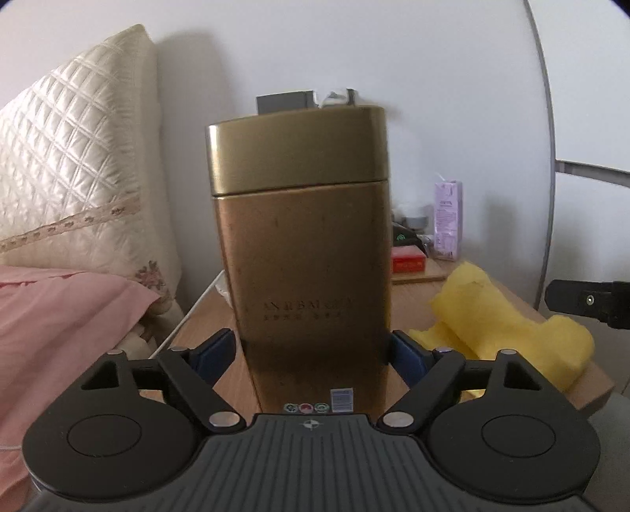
1. need width of the gold tin
6.5 centimetres
2. What is the true 3D distance from the gold tin located at [303, 251] to the quilted headboard located at [74, 169]?
48.8 centimetres
3. As seen in the photo, which lies farther from the camera: the gold tin or the quilted headboard?
the quilted headboard
